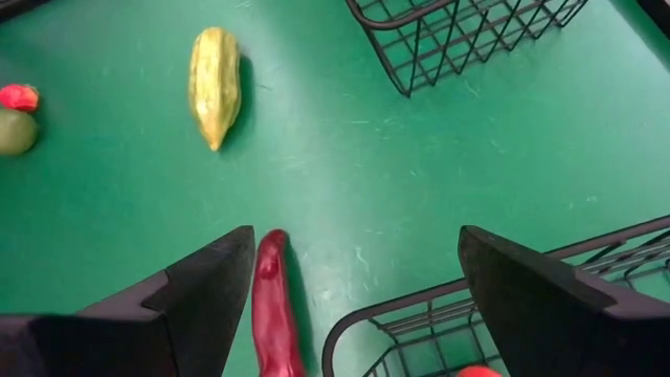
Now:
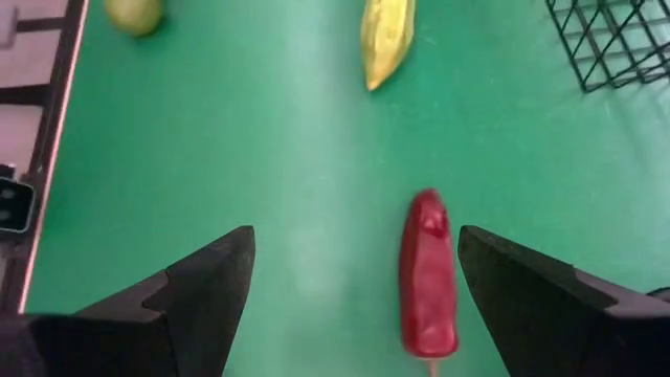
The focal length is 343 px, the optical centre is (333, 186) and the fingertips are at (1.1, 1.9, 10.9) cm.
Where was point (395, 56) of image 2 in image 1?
[219, 115]
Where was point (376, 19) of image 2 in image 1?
[194, 89]
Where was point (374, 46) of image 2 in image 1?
[198, 113]
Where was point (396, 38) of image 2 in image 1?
[213, 100]
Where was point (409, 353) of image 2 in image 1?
out of view
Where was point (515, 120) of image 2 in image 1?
[348, 141]
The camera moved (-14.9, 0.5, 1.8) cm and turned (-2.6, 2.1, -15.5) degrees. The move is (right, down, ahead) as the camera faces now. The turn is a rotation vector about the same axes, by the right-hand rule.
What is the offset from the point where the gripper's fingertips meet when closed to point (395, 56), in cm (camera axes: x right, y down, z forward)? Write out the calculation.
In image 1: (219, 115)
Lens distortion: small
With the camera's turn undone = (219, 115) rotated by (2.6, -2.1, 15.5) degrees = (229, 67)
Parallax in x = 229 − 395 = -166 px
Pixels from centre = 229 − 333 = -104 px
Depth = (focal length × move right − pixels from centre × move ahead) ÷ parallax = (343 × (-14.9) − (-104) × 1.8) ÷ (-166) = (-5110.7 − (-187.2)) ÷ (-166) = -4923.5 ÷ (-166) = 29.7 cm
Right of the camera = (x − centre x) × depth ÷ focal length = (395 − 333) × 29.7 ÷ 343 = 5.4 cm
Down from the camera = (y − centre y) × depth ÷ focal length = (56 − 186) × 29.7 ÷ 343 = -11.3 cm
Offset = (right, down, depth) − fingertips = (5.4, -11.3, 29.7) − (1.1, 1.9, 10.9) = (4.3, -13.2, 18.8) cm
Between the fingers? no
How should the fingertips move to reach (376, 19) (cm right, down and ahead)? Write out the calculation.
In image 1: (194, 89)
Lens distortion: small
With the camera's turn undone = (194, 89) rotated by (2.6, -2.1, 15.5) degrees = (211, 34)
Parallax in x = 211 − 376 = -165 px
Pixels from centre = 211 − 333 = -122 px
Depth = (focal length × move right − pixels from centre × move ahead) ÷ parallax = (343 × (-14.9) − (-122) × 1.8) ÷ (-165) = (-5110.7 − (-219.6)) ÷ (-165) = -4891.1 ÷ (-165) = 29.6 cm
Right of the camera = (x − centre x) × depth ÷ focal length = (376 − 333) × 29.6 ÷ 343 = 3.7 cm
Down from the camera = (y − centre y) × depth ÷ focal length = (19 − 186) × 29.6 ÷ 343 = -14.4 cm
Offset = (right, down, depth) − fingertips = (3.7, -14.4, 29.6) − (1.1, 1.9, 10.9) = (2.6, -16.3, 18.7) cm
Between the fingers? no
